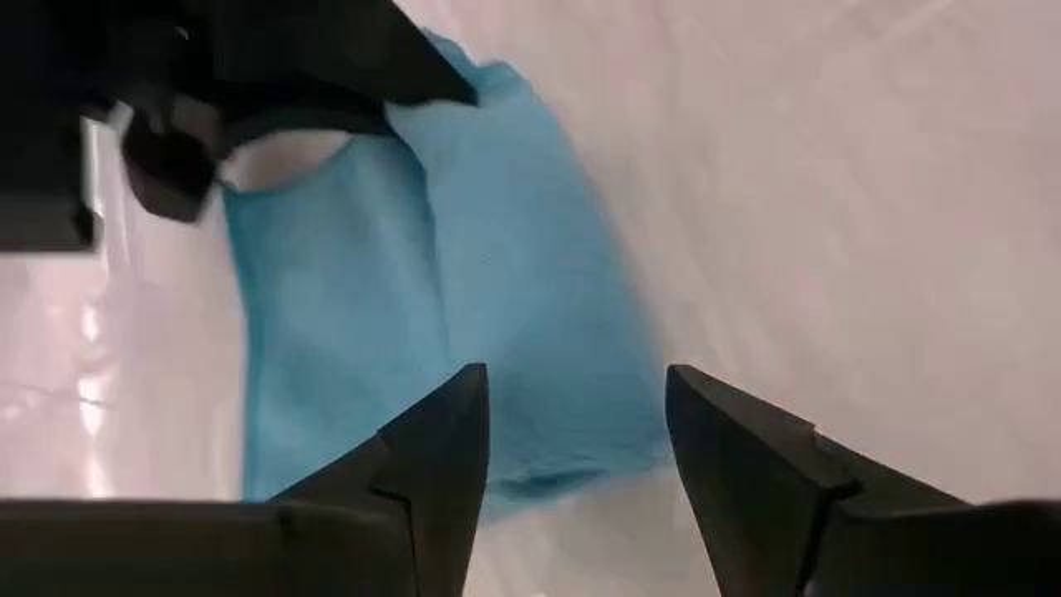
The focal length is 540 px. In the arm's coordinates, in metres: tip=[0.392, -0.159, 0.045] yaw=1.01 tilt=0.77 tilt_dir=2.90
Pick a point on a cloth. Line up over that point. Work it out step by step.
Cloth: pixel (428, 262)
Spot straight below the gripper: (620, 427)
Gap right in the picture ≈ -0.059 m
Gap up in the picture ≈ 0.056 m
Picture right, in the arm's axes = (cos(yaw), sin(yaw)) = (cos(1.01), sin(1.01)) = (0.532, 0.847)
Picture up, in the arm's axes = (-sin(yaw), cos(yaw)) = (-0.847, 0.532)
Move = gap right · picture right + gap up · picture up = -0.059 · (0.532, 0.847) + 0.056 · (-0.847, 0.532) = (-0.079, -0.020) m
Goal = tip + move = (0.392, -0.159) + (-0.079, -0.020) = (0.313, -0.179) m
Length of the move = √((-0.079)² + (-0.020)²) = 0.081 m
Already lined up (within 0.02 m)? 0.081 ≥ 0.02, so no
